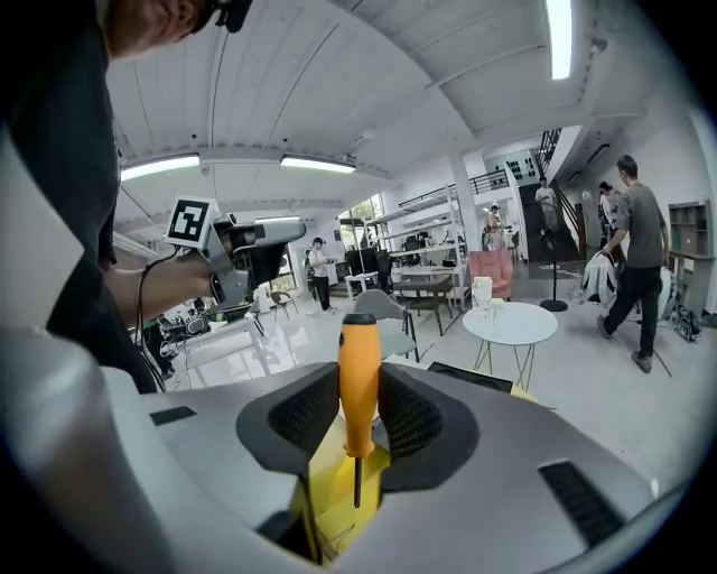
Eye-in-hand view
The spot at pixel (309, 312) is less than 10 m from camera, true?
yes

In terms of distance to the camera, which is greater: the spot at pixel (467, 145) or the spot at pixel (476, 303)?
the spot at pixel (467, 145)

Give me the depth of the spot at pixel (458, 307).
2.56 m

